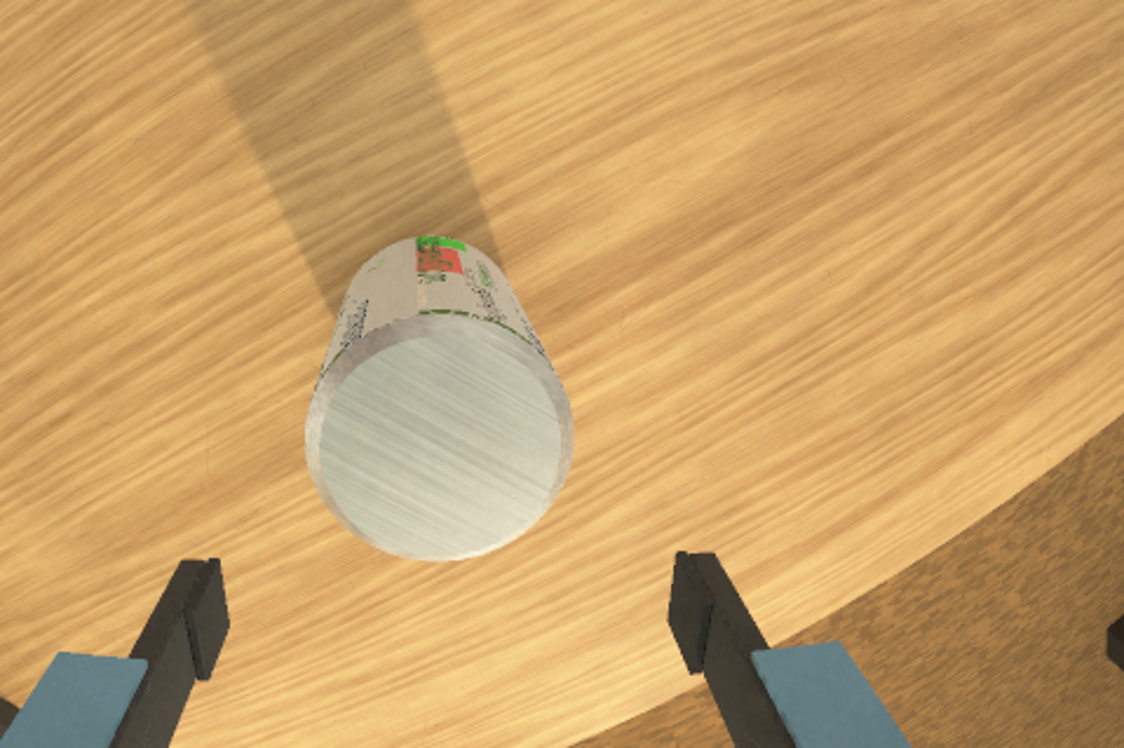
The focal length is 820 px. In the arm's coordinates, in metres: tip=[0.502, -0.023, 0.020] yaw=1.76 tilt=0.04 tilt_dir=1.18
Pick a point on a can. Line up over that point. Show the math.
Can: pixel (437, 406)
Spot straight below the gripper: (439, 483)
Error right in the image ≈ 0.001 m
Error up in the image ≈ 0.019 m
Image right, in the arm's axes = (cos(yaw), sin(yaw)) = (cos(1.76), sin(1.76)) = (-0.188, 0.982)
Image up, in the arm's axes = (-sin(yaw), cos(yaw)) = (-0.982, -0.188)
Move = error right * image right + error up * image up = 0.001 * (-0.188, 0.982) + 0.019 * (-0.982, -0.188) = (-0.019, -0.003) m
New position = tip + move = (0.502, -0.023) + (-0.019, -0.003) = (0.483, -0.026) m
Distance to move = sqrt((-0.019)^2 + (-0.003)^2) = 0.019 m
Lined up already (within 0.02 m)? 0.019 < 0.02, so yes
